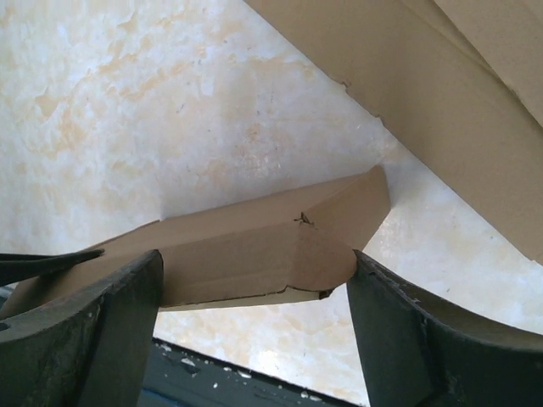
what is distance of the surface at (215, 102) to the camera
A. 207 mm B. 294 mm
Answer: B
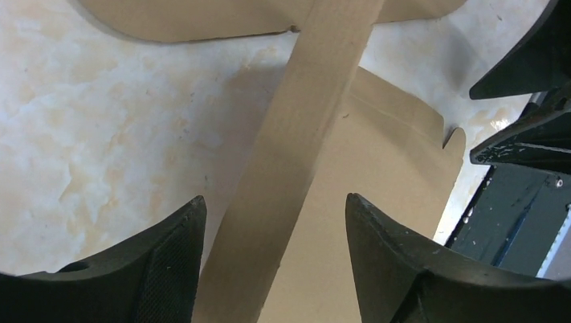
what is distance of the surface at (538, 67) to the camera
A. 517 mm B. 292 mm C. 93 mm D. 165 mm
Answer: B
